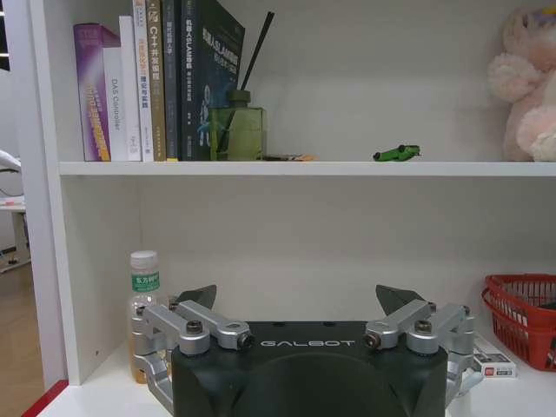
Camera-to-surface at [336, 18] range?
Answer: 65.8 centimeters
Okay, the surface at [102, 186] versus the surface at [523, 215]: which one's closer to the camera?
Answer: the surface at [102, 186]
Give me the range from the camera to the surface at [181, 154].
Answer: 52.4 centimeters
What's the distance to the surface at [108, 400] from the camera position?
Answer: 49.9 centimeters
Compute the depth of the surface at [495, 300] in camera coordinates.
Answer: 64.3 centimeters
